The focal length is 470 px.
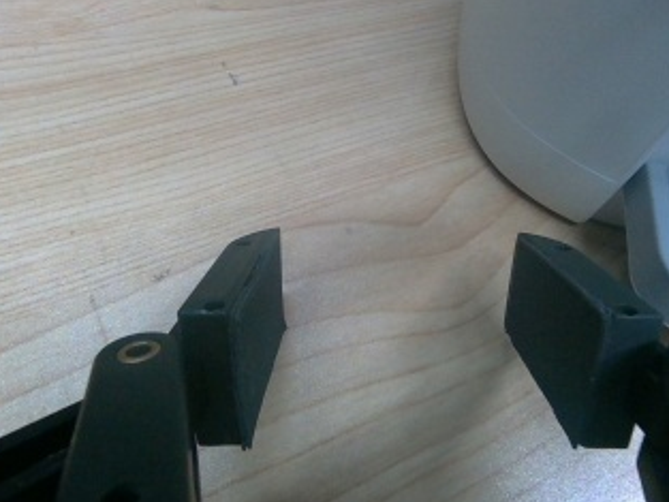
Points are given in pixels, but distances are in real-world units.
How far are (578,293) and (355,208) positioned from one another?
0.065 m

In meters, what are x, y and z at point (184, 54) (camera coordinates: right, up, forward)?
(-0.048, 0.064, 0.152)

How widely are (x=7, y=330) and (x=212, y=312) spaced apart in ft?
0.218

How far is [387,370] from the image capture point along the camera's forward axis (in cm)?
10.4

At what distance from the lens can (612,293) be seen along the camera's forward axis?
0.232 feet

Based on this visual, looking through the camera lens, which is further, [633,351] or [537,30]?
[537,30]

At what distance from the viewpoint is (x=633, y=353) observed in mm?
67

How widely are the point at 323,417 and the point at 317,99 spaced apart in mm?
95

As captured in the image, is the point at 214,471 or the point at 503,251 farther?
the point at 503,251

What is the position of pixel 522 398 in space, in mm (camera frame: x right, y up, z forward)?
(42, -33, 102)

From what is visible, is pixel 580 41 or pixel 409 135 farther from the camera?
pixel 409 135

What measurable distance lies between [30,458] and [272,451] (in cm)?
4.4

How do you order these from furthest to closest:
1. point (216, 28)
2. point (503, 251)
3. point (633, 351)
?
point (216, 28), point (503, 251), point (633, 351)

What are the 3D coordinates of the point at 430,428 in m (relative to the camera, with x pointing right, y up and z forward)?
(0.021, -0.038, 0.098)

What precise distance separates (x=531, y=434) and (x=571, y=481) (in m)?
0.012

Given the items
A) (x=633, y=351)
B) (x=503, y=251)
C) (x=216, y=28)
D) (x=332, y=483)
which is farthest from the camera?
(x=216, y=28)

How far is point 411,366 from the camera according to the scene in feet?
0.344

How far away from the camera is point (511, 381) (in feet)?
0.341

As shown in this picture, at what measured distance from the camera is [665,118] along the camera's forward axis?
8.8 cm

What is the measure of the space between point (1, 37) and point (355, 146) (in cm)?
11.9

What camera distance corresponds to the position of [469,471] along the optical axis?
3.71 inches

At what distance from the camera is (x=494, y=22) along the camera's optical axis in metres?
0.117

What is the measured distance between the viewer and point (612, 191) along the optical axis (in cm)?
10.7
